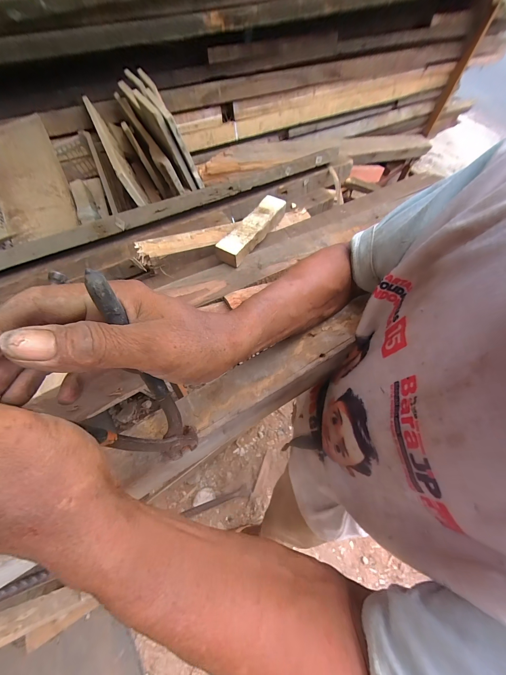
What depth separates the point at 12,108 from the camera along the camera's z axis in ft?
2.520

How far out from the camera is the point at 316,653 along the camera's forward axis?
160 mm

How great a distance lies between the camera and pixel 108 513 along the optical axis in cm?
13.3

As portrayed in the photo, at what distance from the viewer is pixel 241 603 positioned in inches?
6.10

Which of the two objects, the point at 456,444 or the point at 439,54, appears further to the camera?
the point at 439,54

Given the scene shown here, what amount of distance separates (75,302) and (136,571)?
5.82 inches

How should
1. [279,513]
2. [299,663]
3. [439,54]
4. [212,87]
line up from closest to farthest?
1. [299,663]
2. [279,513]
3. [212,87]
4. [439,54]

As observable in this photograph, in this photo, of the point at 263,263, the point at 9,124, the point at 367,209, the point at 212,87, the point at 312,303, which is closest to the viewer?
the point at 312,303

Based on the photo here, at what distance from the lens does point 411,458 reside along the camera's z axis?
20.3cm

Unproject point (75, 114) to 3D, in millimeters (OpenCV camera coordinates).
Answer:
(-559, -703, 784)

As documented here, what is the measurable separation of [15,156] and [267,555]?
106.6 centimetres

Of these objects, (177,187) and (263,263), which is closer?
(263,263)

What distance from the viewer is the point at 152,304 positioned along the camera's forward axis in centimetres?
15.0

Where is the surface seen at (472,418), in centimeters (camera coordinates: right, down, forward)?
(13.7, 5.0, 15.5)

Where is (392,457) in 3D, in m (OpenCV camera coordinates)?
(0.128, 0.110, 0.229)

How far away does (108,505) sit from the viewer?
0.135 m

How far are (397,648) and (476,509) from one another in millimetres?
100

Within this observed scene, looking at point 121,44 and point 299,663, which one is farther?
point 121,44

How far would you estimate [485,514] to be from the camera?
5.99 inches

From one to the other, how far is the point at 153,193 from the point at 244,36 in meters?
0.559

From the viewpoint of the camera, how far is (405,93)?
3.606 ft

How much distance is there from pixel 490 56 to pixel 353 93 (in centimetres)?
61.3

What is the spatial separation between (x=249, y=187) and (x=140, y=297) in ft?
1.733
